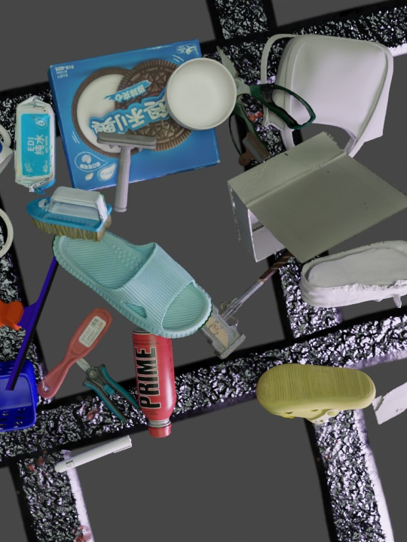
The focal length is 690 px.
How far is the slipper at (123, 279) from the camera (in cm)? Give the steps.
Opposite edges: (59, 236), (186, 336)
Physical size across the line of sight ≈ 25.0 cm
Size in pixels = √((186 - 59)² + (336 - 236)²) = 162 px
Depth = focal length · physical size / size in pixels = 690 · 25.0 / 162 = 106.5 cm
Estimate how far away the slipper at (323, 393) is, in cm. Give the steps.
Opposite edges: (256, 387), (375, 398)
Physical size across the line of sight ≈ 19.8 cm
Size in pixels = √((375 - 256)² + (398 - 387)²) = 120 px
Depth = focal length · physical size / size in pixels = 690 · 19.8 / 120 = 113.8 cm
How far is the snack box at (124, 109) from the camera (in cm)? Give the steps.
Opposite edges: (65, 157), (214, 129)
Physical size across the line of sight ≈ 23.7 cm
Size in pixels = √((214 - 65)² + (157 - 129)²) = 152 px
Depth = focal length · physical size / size in pixels = 690 · 23.7 / 152 = 107.6 cm
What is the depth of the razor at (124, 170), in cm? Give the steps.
Opposite edges: (124, 133), (124, 211)
Physical size across the line of sight ≈ 11.8 cm
Size in pixels = 211 - 133 = 78 px
Depth = focal length · physical size / size in pixels = 690 · 11.8 / 78 = 104.4 cm
